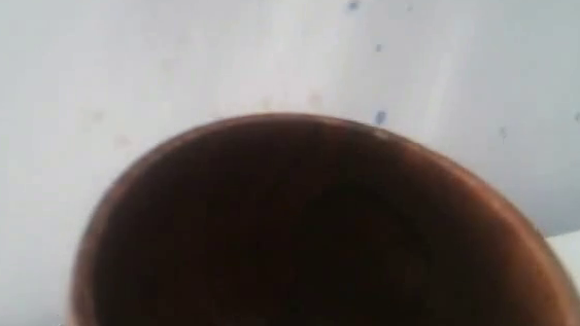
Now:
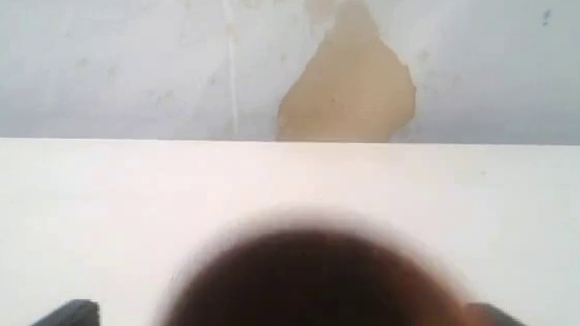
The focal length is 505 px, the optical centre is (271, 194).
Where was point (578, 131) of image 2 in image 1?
[573, 217]
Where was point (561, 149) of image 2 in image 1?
[560, 241]
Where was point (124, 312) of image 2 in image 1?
out of view
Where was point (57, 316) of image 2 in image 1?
on the gripper
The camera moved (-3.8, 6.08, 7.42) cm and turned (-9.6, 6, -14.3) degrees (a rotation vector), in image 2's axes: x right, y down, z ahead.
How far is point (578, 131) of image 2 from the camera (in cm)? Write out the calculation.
Same point in image 1: (573, 217)
Lens distortion: small
Without the rotation = (573, 217) rotated by (9.6, -6, 14.3) degrees = (501, 197)
Parallax in x = 501 − 578 = -77 px
Pixels from centre = 501 − 271 = 230 px
Depth = (focal length × move right − pixels from centre × move ahead) / parallax = (505 × (-3.8) − 230 × 7.42) / (-77) = (-1919 − 1706.6) / (-77) = -3625.6 / (-77) = 47.1 cm
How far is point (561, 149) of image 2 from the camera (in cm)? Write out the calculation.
Same point in image 1: (560, 241)
Lens distortion: small
Without the rotation = (560, 241) rotated by (9.6, -6, 14.3) degrees = (482, 216)
Parallax in x = 482 − 561 = -79 px
Pixels from centre = 482 − 271 = 211 px
Depth = (focal length × move right − pixels from centre × move ahead) / parallax = (505 × (-3.8) − 211 × 7.42) / (-79) = (-1919 − 1565.62) / (-79) = -3484.62 / (-79) = 44.1 cm
